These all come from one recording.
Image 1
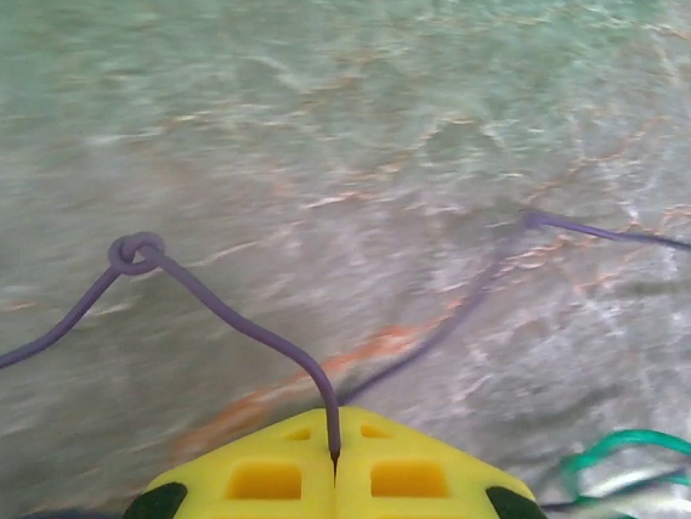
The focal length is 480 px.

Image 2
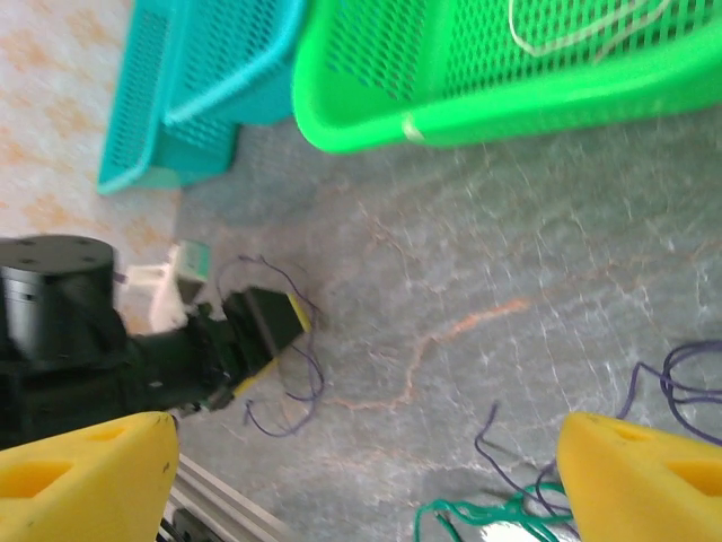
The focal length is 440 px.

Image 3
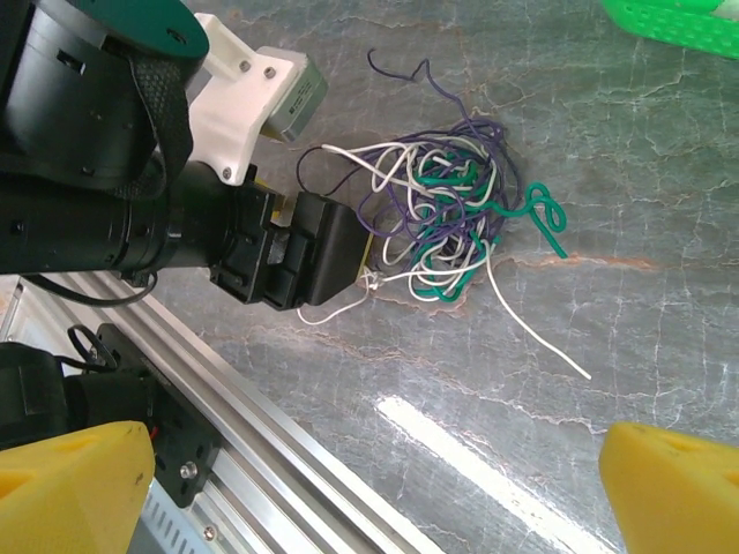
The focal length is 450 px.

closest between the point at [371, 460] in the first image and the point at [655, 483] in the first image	The point at [371, 460] in the first image.
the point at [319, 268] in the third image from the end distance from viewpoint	9.8 cm.
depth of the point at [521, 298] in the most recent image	25.0 cm.
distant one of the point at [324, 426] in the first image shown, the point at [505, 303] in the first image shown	The point at [505, 303] in the first image shown.
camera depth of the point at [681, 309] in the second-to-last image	19.7 cm.
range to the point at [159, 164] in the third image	17.9 cm.
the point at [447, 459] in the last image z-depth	26.0 cm.
